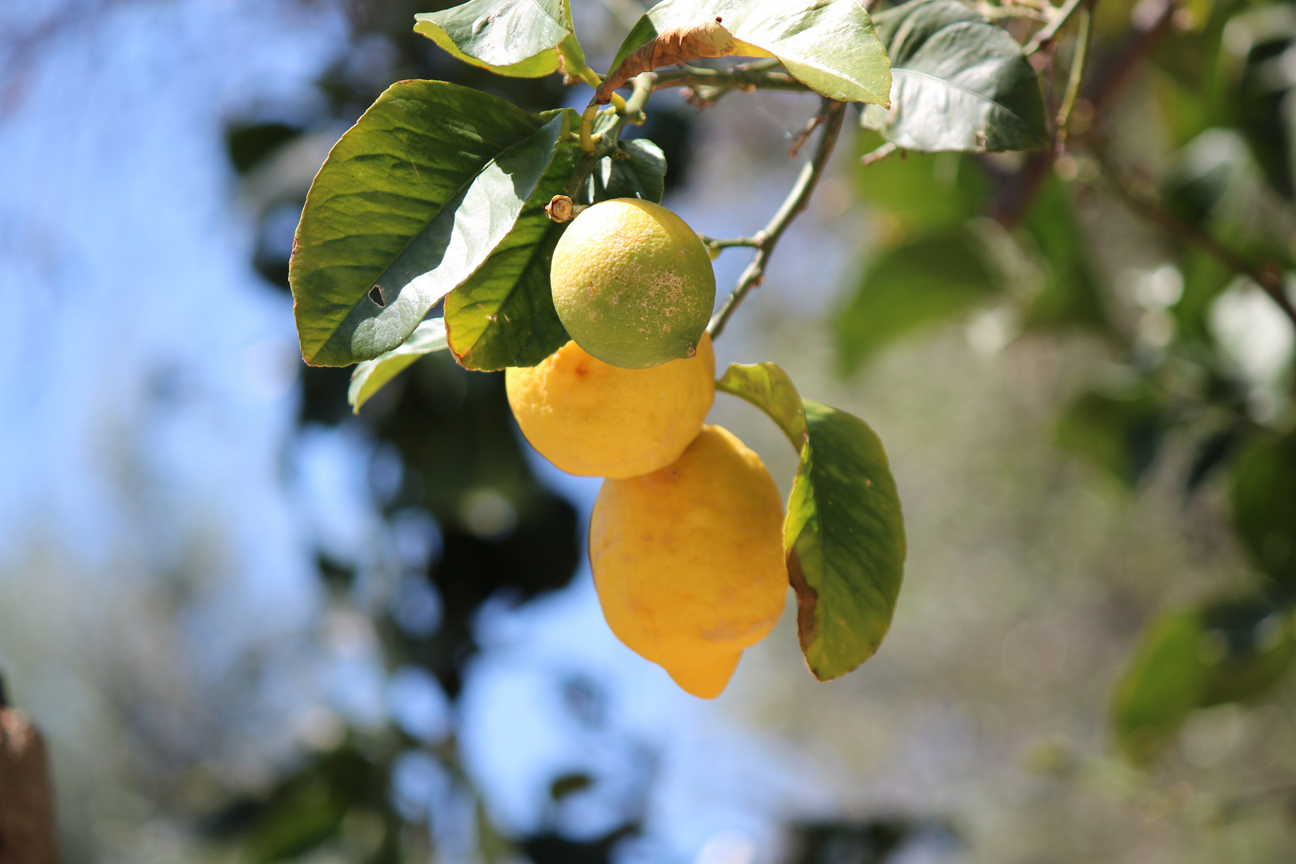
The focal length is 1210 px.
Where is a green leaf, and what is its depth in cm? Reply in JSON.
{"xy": [832, 523], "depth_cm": 40.0}
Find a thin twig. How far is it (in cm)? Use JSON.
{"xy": [784, 217], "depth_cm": 41.0}
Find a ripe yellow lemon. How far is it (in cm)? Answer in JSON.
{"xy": [691, 558], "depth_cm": 41.5}
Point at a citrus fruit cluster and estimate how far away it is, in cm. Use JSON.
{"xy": [654, 445], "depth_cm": 39.9}
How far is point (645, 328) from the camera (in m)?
0.334
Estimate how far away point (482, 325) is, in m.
0.379
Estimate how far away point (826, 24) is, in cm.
32.9
